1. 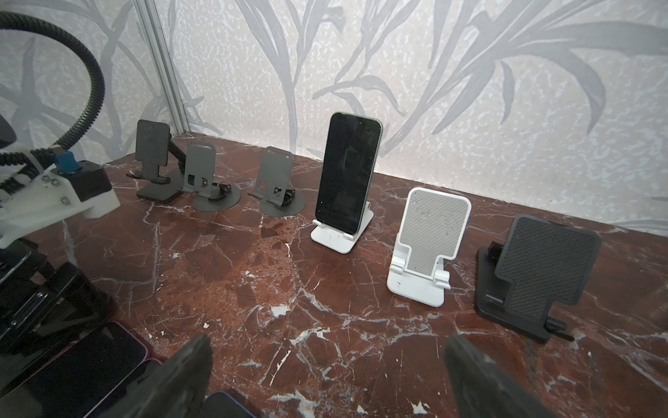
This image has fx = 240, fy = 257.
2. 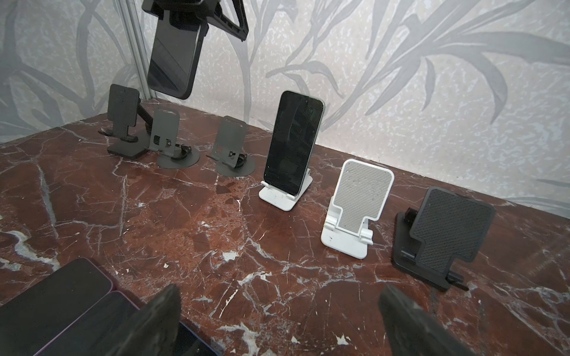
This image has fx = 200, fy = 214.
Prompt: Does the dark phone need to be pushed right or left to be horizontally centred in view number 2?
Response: Right.

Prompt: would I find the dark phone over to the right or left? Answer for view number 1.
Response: Left.

